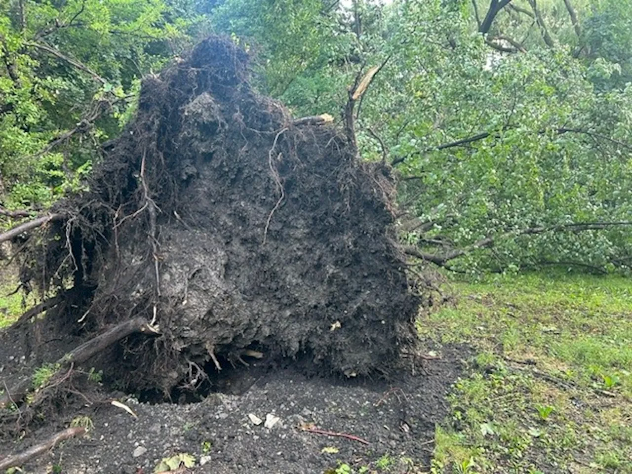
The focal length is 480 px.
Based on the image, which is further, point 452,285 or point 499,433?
point 452,285

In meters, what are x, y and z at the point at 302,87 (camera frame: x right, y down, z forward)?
(-0.29, -3.21, 10.22)

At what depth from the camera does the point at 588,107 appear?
22.5 ft

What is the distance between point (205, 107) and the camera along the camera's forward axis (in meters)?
3.83

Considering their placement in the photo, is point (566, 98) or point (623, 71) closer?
point (566, 98)

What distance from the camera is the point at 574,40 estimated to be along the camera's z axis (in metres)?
14.4

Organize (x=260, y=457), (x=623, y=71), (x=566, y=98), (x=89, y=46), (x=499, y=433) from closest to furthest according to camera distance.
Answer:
(x=260, y=457) < (x=499, y=433) < (x=566, y=98) < (x=89, y=46) < (x=623, y=71)

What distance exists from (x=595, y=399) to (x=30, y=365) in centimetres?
483

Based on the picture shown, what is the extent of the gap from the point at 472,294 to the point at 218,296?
213 inches

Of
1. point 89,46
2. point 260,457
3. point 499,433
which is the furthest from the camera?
point 89,46

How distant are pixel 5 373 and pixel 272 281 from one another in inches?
94.2

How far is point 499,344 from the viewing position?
5.47m

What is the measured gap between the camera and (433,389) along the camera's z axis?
13.2 feet

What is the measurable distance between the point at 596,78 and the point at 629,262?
17.7ft

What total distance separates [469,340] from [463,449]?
2.46 m

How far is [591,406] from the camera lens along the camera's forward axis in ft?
13.2

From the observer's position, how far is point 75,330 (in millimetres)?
4215

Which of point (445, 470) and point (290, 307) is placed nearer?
point (445, 470)

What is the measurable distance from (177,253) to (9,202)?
167 inches

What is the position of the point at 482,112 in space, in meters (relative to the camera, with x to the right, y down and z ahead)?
(2.20, -1.64, 6.29)

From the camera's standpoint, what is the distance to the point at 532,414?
3.80m

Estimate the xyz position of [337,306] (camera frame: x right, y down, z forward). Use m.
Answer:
(0.18, 0.58, 3.95)

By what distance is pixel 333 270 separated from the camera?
3.92 m
